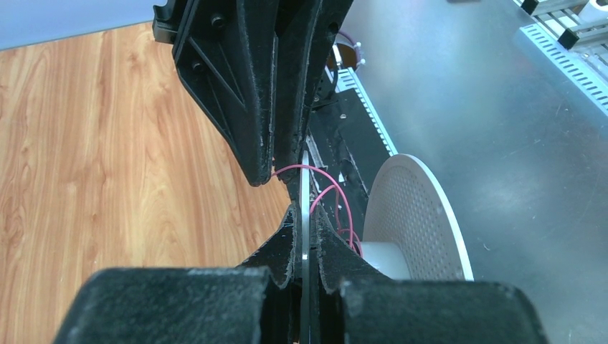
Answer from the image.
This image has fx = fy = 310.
Ranking the surface at (292, 30) and the surface at (267, 223) by depth, the farther comes out as the surface at (267, 223).
Ranking the surface at (49, 89) and the surface at (588, 227) by depth, the farther comes out as the surface at (49, 89).
Ranking the surface at (358, 264) and the surface at (60, 54) by depth, the farther comes out as the surface at (60, 54).
The image puts the surface at (444, 312) at a depth of 3.2 centimeters.
